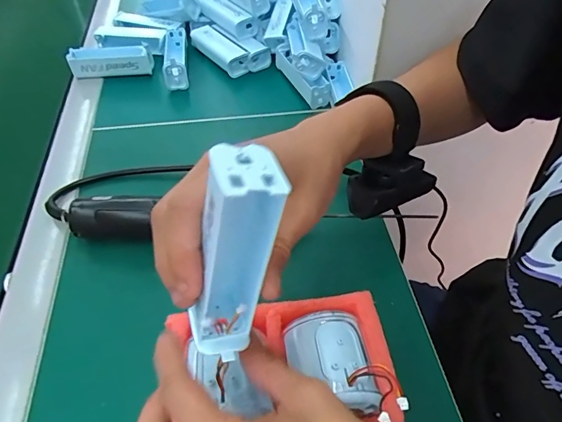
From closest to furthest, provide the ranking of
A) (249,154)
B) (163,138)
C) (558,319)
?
1. (249,154)
2. (558,319)
3. (163,138)

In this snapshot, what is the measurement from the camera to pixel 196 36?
598 millimetres

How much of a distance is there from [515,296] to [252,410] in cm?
18.3

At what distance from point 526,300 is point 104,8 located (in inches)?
36.29

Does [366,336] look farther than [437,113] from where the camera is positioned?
No

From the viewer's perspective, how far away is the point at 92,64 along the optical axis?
547mm

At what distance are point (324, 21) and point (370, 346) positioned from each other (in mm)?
382

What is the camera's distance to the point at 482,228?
1.903ft

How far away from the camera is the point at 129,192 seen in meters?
0.446

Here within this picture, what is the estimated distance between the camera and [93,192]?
435mm

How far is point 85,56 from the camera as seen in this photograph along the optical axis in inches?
21.45

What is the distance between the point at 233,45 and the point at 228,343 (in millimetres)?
471

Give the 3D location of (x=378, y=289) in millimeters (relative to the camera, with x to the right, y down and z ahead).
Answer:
(81, 65, 354)

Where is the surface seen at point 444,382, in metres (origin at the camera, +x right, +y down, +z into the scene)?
(0.121, 0.126, 0.311)

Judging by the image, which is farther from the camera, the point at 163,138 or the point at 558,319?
the point at 163,138

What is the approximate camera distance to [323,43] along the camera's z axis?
545mm

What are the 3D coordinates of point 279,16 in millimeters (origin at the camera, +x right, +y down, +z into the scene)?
(-2, -262, 570)

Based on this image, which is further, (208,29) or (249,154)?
(208,29)

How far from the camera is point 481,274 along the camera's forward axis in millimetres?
431

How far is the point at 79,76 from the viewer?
1.835 feet

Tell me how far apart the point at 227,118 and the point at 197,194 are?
0.341m

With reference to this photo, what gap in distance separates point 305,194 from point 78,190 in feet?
0.997

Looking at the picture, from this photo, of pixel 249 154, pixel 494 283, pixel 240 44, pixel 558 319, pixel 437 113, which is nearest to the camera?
pixel 249 154
